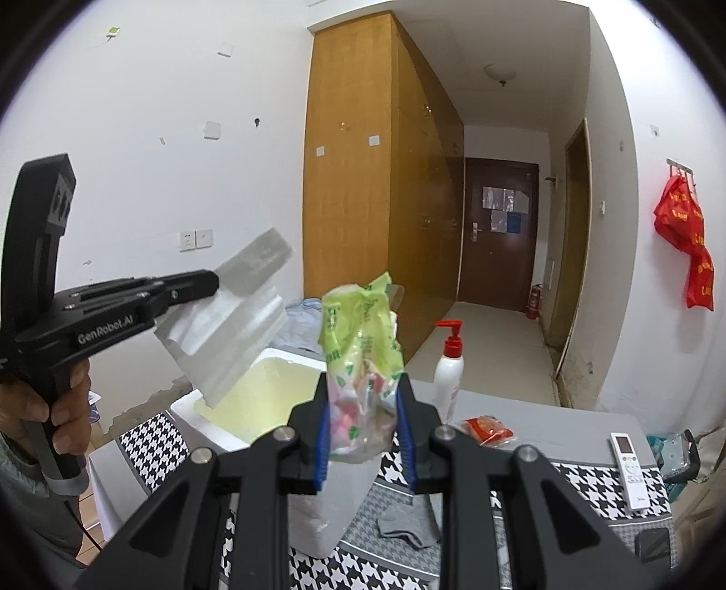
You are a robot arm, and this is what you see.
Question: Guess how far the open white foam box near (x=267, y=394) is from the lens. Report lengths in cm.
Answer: The estimated depth of the open white foam box near (x=267, y=394) from the camera is 34.6 centimetres.

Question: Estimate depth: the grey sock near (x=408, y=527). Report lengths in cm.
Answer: The grey sock near (x=408, y=527) has a depth from the camera of 24.4 centimetres.

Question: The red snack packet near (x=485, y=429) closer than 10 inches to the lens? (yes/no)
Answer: No

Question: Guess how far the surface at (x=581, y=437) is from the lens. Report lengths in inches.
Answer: The surface at (x=581, y=437) sits 13.9 inches from the camera.

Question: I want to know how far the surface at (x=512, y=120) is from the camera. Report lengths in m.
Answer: From where the picture was taken, the surface at (x=512, y=120) is about 2.560 metres away.

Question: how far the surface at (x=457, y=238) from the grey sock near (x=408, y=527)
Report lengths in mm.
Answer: Measured in 3D, the distance from the surface at (x=457, y=238) to the grey sock near (x=408, y=527) is 3495 millimetres.

